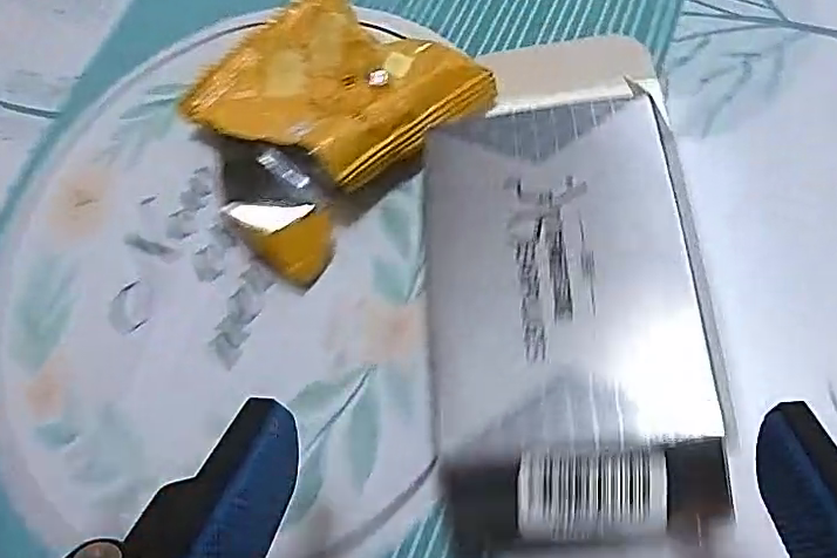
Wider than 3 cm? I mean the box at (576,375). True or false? true
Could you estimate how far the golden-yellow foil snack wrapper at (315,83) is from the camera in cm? approx. 21.9 cm
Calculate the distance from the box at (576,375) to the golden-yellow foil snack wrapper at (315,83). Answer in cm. approx. 12.3 cm
